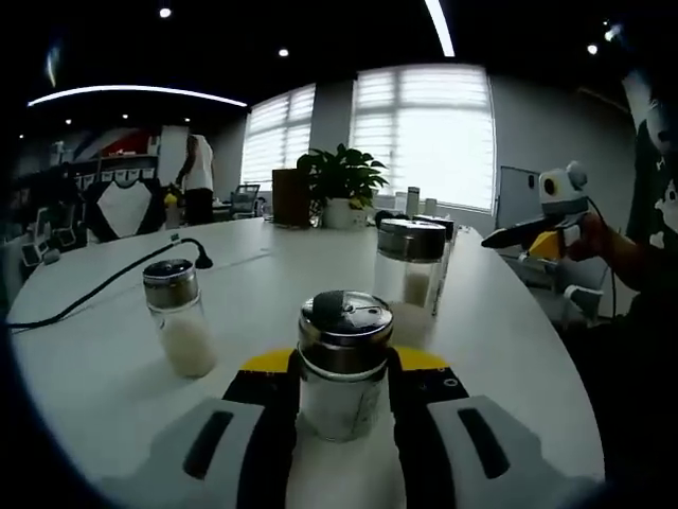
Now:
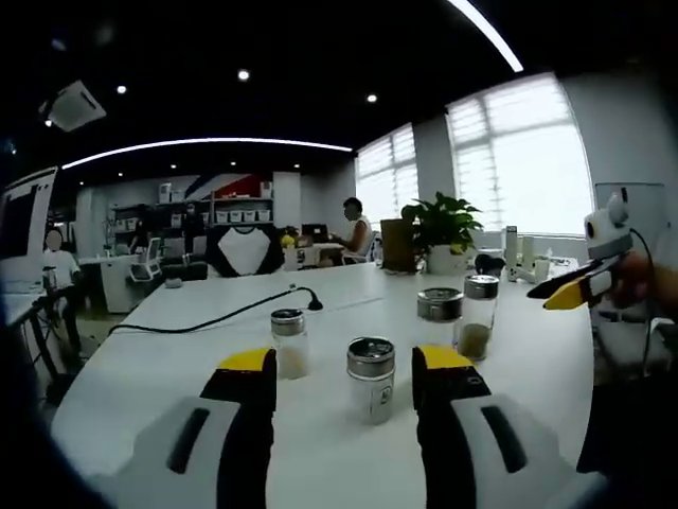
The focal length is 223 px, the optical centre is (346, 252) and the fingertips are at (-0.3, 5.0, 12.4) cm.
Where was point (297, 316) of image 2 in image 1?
[183, 271]
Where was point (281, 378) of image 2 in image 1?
[173, 375]
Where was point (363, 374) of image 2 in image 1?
[337, 369]
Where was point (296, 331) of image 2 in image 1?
[184, 298]
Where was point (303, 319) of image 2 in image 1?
[194, 275]
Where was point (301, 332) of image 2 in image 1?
[193, 298]
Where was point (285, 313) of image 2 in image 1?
[165, 267]
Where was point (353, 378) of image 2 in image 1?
[318, 375]
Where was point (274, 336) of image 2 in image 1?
[152, 310]
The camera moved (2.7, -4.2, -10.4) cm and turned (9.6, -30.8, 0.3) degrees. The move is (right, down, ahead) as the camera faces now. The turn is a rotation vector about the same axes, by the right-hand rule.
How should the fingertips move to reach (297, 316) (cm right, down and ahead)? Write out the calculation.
In image 1: (183, 271)
Lens distortion: too large to triangulate
Estimated depth ≈ 26.3 cm
Right of the camera ≈ -6.1 cm
Down from the camera ≈ 7.9 cm
Offset = (right, down, depth) − fingertips = (-6.1, 7.9, 26.3) − (-0.3, 5.0, 12.4) = (-5.8, 2.9, 13.9) cm
Would closing now pinch that exact spot? no
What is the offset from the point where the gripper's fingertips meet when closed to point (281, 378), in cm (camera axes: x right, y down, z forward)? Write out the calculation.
In image 1: (173, 375)
Lens distortion: too large to triangulate
Estimated depth ≈ 25.6 cm
Right of the camera ≈ -8.7 cm
Down from the camera ≈ 16.8 cm
Offset = (right, down, depth) − fingertips = (-8.7, 16.8, 25.6) − (-0.3, 5.0, 12.4) = (-8.4, 11.8, 13.2) cm
Would closing now pinch that exact spot? no
